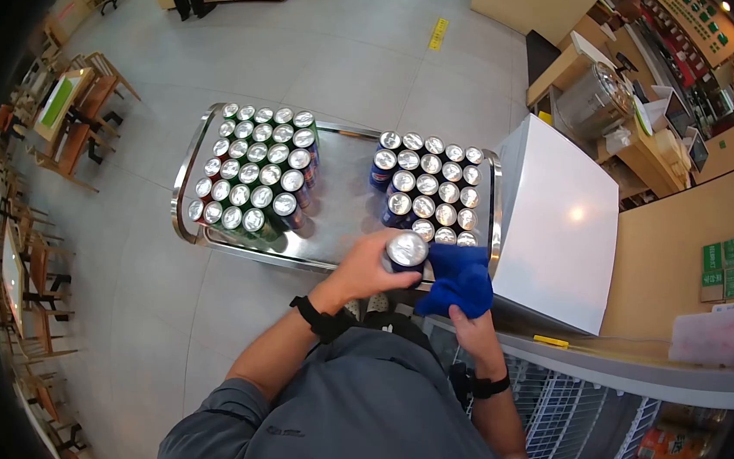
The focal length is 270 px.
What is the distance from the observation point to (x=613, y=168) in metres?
1.416

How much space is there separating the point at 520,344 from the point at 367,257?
365 millimetres

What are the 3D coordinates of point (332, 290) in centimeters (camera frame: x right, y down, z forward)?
(-5.1, 8.8, 38.2)

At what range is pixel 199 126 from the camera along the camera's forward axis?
24.31 inches

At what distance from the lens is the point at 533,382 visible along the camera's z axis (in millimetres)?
663

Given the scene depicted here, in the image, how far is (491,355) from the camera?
33.7 cm

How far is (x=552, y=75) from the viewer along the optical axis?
143.4cm

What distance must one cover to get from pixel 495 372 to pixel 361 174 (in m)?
0.617

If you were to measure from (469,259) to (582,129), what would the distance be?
1.798 meters

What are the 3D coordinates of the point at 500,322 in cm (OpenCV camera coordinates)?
(62.0, 44.3, 109.9)

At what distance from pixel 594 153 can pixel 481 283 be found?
6.141 feet

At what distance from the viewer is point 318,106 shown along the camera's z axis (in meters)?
1.734

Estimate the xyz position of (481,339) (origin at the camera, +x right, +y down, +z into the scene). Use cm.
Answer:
(16.0, 15.7, 33.6)

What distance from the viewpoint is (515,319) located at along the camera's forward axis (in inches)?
40.76

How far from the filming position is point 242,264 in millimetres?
1451

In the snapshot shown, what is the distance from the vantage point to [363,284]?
1.251 ft

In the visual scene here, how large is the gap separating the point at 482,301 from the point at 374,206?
18.67 inches
